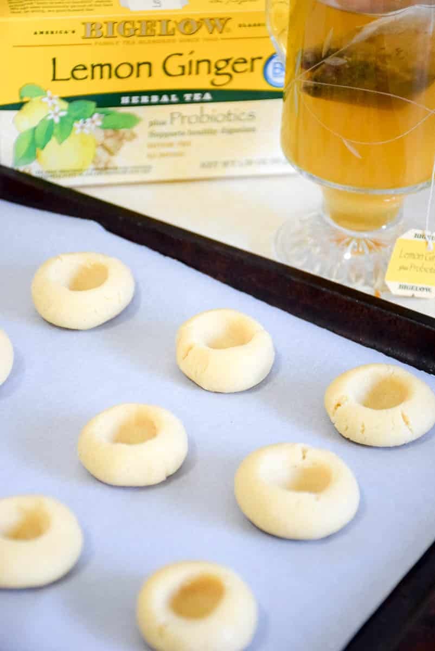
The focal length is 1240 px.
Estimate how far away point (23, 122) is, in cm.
63.0
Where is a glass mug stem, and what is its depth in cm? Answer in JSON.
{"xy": [360, 209], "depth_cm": 58.6}
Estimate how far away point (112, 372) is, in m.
0.545
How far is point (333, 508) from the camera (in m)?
0.475
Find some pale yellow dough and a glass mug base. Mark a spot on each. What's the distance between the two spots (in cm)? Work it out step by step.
Pale yellow dough: at (295, 491), depth ≈ 49.0 cm
Glass mug base: at (338, 250), depth ≈ 60.8 cm
Offset across the image ≈ 10.6 cm
Depth offset = 60.8 − 49.0 = 11.8 cm
Straight-line distance = √(offset across the image² + depth offset²) = √(10.6² + 11.8²) = 15.9 cm
